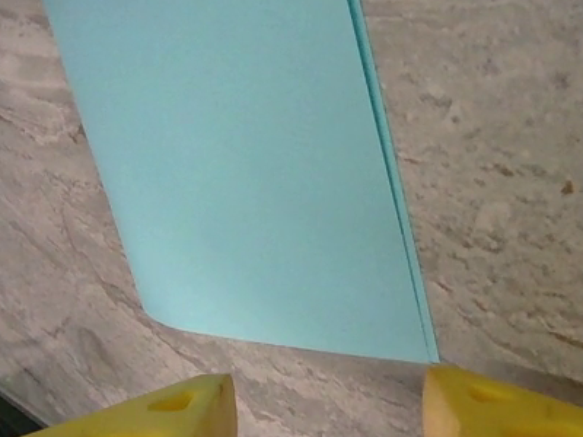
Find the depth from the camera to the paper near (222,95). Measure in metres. Roughly 0.121 m from the viewpoint.
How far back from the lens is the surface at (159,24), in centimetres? I'd say 12.5 cm.
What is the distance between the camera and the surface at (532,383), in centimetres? The camera is 9.7 cm from the surface at (532,383).
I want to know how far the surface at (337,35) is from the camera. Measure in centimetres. 9.4 cm, roughly.
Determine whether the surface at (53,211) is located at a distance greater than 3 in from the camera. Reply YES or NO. YES
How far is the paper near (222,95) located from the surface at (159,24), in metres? It's about 0.023 m.
